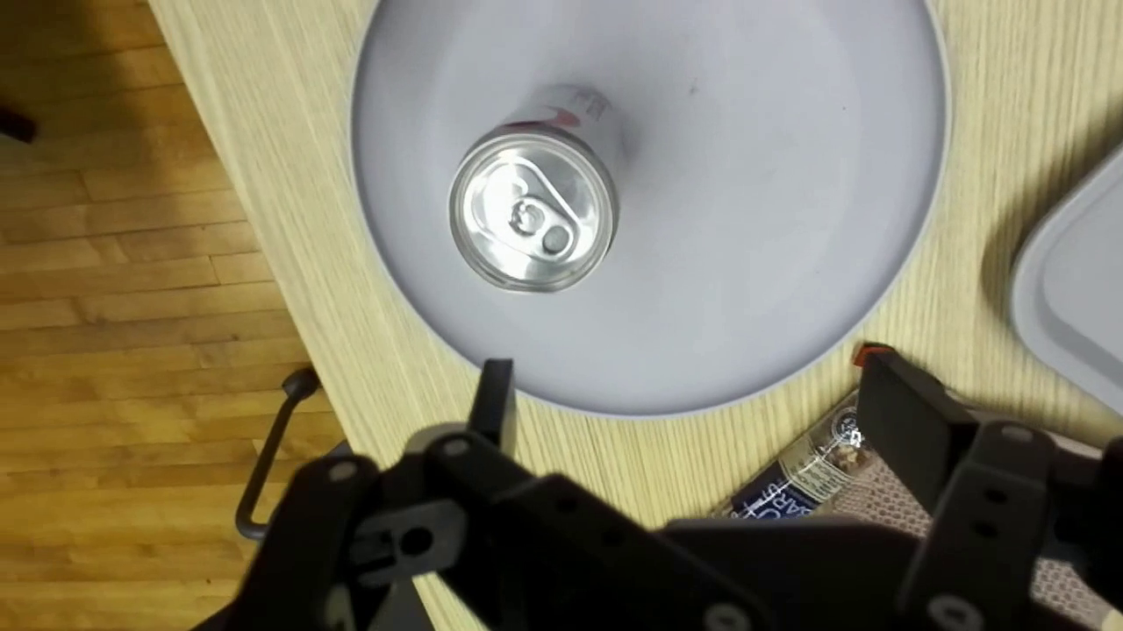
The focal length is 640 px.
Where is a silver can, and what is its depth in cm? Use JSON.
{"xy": [532, 198], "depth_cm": 20.1}
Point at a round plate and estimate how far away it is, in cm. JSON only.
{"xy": [777, 95], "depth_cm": 28.1}
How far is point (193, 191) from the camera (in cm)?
110.9
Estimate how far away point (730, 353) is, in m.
0.336
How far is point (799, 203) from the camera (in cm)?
30.1
